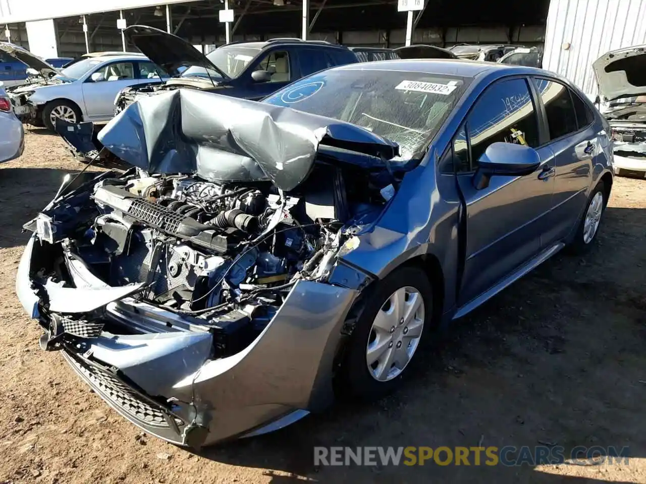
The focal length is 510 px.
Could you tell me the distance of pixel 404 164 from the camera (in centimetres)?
266

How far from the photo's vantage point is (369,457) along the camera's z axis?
2.39m

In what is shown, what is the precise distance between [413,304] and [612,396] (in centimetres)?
131

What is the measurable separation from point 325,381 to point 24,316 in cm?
235

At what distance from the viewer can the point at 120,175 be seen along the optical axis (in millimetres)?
3600

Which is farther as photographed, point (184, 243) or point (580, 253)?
point (580, 253)

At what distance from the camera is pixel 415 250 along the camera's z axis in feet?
8.14

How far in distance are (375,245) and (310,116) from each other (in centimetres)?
69

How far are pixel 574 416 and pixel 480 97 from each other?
1.86m

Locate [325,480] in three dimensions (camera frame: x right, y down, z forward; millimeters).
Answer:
(12, 1051, 2242)

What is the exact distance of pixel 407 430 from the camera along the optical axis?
2545mm

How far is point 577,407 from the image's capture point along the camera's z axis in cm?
278

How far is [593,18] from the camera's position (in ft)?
34.7

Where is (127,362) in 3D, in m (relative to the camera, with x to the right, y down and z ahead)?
(-0.78, 0.48, 2.03)

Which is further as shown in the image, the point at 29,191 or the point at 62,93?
the point at 62,93

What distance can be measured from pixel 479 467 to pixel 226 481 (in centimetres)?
116

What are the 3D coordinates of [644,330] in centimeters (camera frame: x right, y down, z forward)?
(225, 62, 356)

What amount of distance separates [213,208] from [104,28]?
3363 cm

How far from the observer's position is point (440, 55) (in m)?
10.6

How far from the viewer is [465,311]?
10.1ft

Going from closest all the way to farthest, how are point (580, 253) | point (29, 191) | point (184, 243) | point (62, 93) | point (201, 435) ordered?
point (201, 435), point (184, 243), point (580, 253), point (29, 191), point (62, 93)

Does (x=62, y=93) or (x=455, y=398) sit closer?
(x=455, y=398)

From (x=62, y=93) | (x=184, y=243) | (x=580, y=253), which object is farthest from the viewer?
(x=62, y=93)
